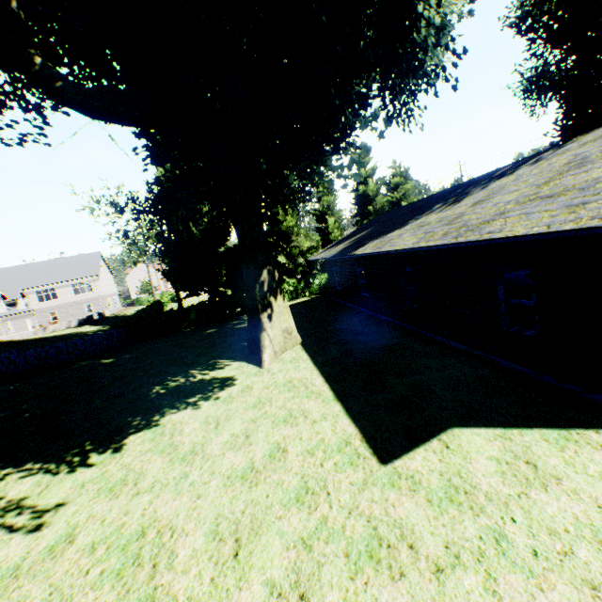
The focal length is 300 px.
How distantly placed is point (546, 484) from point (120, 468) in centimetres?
847

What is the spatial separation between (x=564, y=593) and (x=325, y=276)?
88.7 ft

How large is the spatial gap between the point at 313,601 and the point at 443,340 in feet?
28.2

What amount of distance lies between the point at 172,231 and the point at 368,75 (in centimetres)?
3144

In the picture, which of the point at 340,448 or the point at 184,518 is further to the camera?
the point at 340,448

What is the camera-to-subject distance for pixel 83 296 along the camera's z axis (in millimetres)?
50312

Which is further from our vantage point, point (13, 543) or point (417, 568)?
point (13, 543)

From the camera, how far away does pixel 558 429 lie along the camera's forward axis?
5484 millimetres

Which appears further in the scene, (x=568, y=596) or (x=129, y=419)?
(x=129, y=419)

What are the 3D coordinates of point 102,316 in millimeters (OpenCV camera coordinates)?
(-31250, 2438, 47281)

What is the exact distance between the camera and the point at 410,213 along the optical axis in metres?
15.1

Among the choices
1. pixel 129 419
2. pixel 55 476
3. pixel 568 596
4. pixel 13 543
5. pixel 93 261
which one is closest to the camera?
pixel 568 596

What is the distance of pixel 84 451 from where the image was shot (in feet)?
27.6

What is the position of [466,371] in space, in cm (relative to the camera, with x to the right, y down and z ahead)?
(456, 194, 832)

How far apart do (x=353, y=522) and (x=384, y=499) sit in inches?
25.1

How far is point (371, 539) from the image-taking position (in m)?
4.20

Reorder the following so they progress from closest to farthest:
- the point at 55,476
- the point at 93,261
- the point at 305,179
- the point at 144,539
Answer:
1. the point at 144,539
2. the point at 55,476
3. the point at 305,179
4. the point at 93,261

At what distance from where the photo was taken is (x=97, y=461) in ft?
25.4

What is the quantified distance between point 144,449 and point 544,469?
8566mm

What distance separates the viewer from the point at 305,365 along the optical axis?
11328 millimetres

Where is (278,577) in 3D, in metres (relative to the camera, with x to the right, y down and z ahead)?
(-0.29, 3.63, 3.96)

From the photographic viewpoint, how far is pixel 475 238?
6.36 meters

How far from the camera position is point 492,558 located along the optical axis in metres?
3.65
